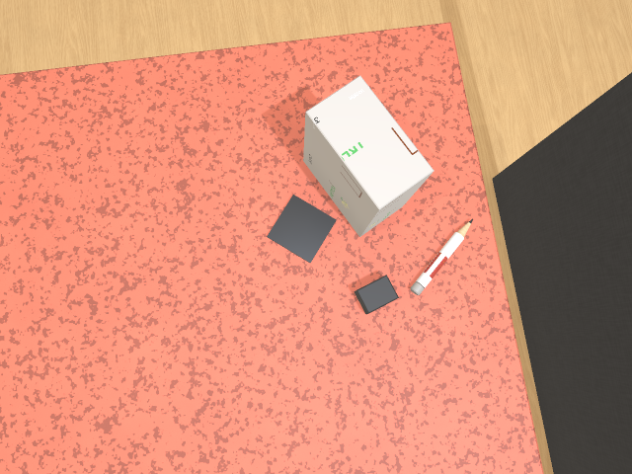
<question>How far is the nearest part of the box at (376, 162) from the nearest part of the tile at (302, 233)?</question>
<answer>0.8cm</answer>
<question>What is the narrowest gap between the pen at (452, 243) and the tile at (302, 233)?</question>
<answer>8.9cm</answer>
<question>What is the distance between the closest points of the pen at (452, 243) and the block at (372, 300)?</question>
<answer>1.6cm</answer>
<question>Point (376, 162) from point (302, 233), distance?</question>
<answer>13.0cm</answer>
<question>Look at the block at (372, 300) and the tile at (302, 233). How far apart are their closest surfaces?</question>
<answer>4.7cm</answer>
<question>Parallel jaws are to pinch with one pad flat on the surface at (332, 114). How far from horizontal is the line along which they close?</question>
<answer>90°</answer>
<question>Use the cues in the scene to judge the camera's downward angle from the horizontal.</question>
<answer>80°</answer>
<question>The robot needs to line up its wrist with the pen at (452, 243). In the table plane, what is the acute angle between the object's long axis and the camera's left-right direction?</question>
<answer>50°</answer>
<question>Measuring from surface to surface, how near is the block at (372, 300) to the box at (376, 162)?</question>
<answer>4.2cm</answer>
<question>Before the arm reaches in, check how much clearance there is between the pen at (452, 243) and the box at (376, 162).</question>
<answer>5.2cm</answer>
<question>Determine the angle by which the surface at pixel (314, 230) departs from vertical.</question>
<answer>90°</answer>
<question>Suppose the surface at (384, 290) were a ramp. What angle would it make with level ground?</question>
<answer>0°</answer>
